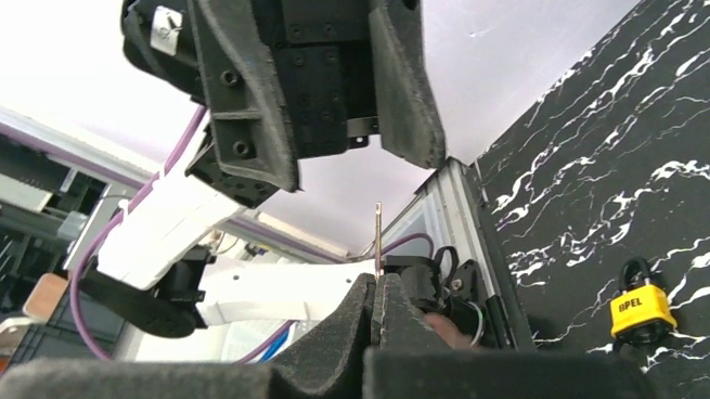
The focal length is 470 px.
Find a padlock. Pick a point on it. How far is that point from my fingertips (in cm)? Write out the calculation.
Where the fingertips would meet: at (377, 282), depth ~ 14.9 cm
Padlock: at (642, 319), depth ~ 38.9 cm
Forward = object depth - fingertip depth = 38.9 - 14.9 = 24.0 cm
Right of the fingertips ~ 20.8 cm
Down from the fingertips ~ 5.9 cm
Distance = sqrt(forward**2 + right**2 + down**2) = sqrt(24.0**2 + 20.8**2 + 5.9**2) = 32.3 cm
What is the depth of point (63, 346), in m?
2.012
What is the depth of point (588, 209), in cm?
52.1
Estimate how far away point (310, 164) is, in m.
0.776
